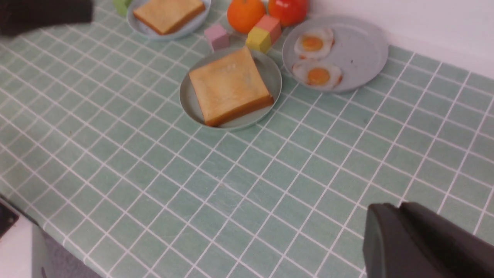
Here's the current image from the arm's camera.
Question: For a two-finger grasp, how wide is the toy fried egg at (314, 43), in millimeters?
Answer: 75 mm

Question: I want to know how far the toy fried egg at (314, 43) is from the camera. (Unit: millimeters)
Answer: 669 mm

